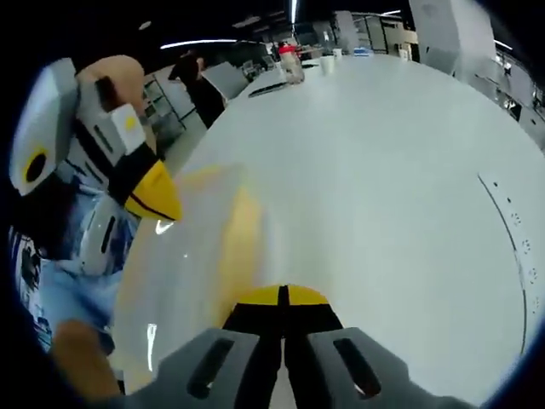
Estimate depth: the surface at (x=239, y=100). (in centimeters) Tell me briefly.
The distance from the camera to the surface at (x=239, y=100) is 69.2 cm.
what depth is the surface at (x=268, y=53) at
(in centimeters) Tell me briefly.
The surface at (x=268, y=53) appears at a camera distance of 383.9 cm.
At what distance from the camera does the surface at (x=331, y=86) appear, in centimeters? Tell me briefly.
The surface at (x=331, y=86) is at a depth of 47.1 cm.
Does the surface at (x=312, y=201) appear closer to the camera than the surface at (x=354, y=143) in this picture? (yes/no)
yes
